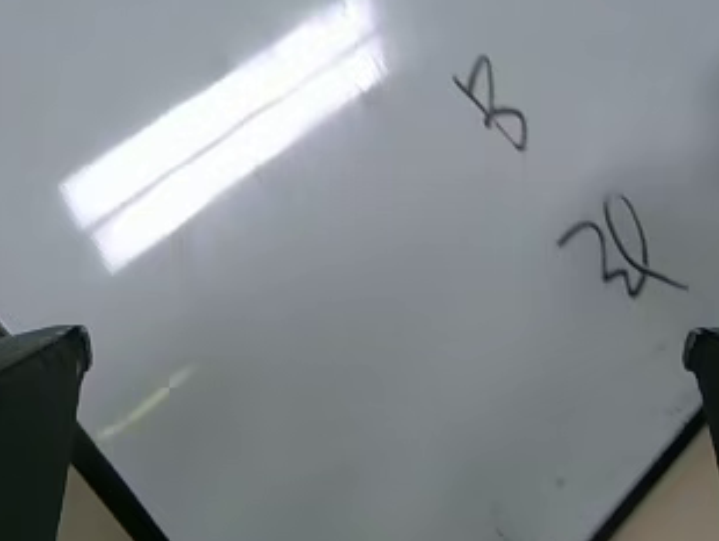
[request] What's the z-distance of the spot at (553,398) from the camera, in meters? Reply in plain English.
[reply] The estimated depth of the spot at (553,398) from the camera is 0.207 m.
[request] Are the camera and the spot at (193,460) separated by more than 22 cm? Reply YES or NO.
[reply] NO
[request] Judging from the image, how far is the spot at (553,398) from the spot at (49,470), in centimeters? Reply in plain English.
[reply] As the crow flies, the spot at (553,398) to the spot at (49,470) is 13.9 cm.
